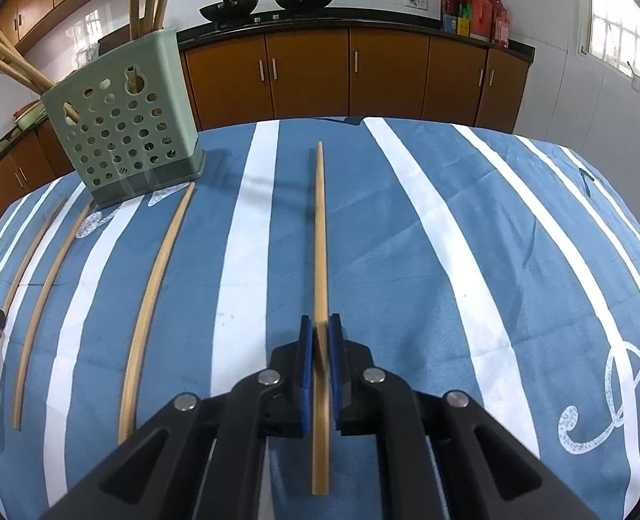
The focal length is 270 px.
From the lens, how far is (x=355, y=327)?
5.19 inches

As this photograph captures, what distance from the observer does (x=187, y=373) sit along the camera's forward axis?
0.12 m

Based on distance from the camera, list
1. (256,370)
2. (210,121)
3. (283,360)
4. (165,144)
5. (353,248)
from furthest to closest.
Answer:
(210,121), (165,144), (353,248), (256,370), (283,360)

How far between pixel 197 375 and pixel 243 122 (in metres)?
1.36

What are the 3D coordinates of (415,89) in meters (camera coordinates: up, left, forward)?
(0.891, -0.498, 1.148)

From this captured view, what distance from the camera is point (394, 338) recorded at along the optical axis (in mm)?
126

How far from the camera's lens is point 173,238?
17.6 centimetres

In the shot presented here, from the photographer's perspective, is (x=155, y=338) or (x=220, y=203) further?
(x=220, y=203)

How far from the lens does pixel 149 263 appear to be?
0.530 ft

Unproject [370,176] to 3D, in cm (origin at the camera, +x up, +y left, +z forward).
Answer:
(7.0, -4.3, 21.8)

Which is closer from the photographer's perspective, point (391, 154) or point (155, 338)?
point (155, 338)

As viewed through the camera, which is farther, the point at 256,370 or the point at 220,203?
the point at 220,203

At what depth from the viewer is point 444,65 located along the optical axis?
3.385ft

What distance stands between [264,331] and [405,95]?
1.46 meters

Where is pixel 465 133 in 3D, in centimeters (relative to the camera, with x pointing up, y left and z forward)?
(17.2, -19.7, 29.9)

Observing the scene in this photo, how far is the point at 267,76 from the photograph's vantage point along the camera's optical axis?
1.04 meters

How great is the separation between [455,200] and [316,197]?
4.43 inches

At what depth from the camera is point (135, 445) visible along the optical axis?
1.66 inches

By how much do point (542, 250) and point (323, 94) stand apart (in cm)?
128.0

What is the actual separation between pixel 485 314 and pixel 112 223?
0.30 meters

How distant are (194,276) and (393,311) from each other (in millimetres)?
119

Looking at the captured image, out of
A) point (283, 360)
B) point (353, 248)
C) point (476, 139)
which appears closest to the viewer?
point (283, 360)

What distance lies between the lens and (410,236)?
171mm
